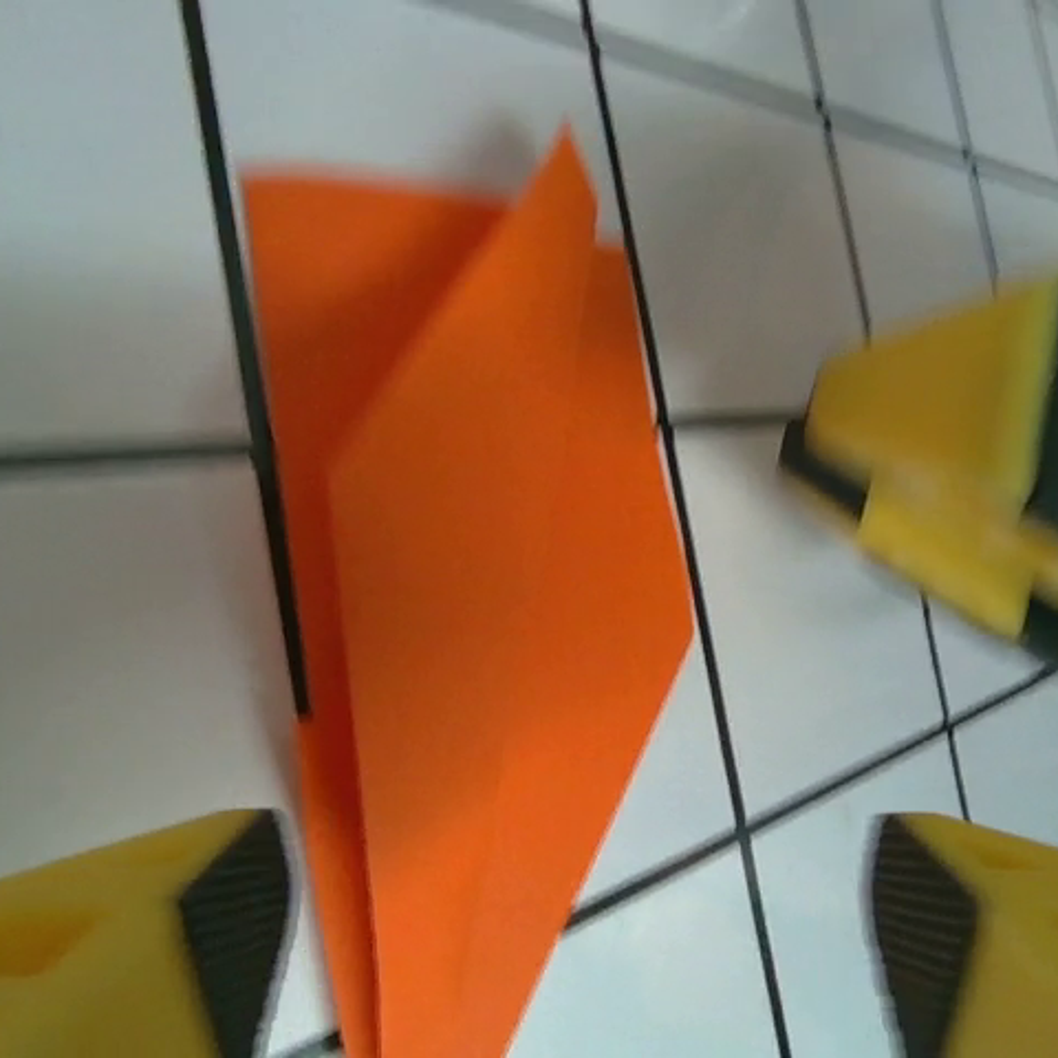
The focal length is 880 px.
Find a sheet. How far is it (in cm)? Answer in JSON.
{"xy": [494, 664], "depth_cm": 16.2}
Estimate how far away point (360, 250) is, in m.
0.167
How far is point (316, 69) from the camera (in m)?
0.168
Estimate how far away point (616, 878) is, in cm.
18.4
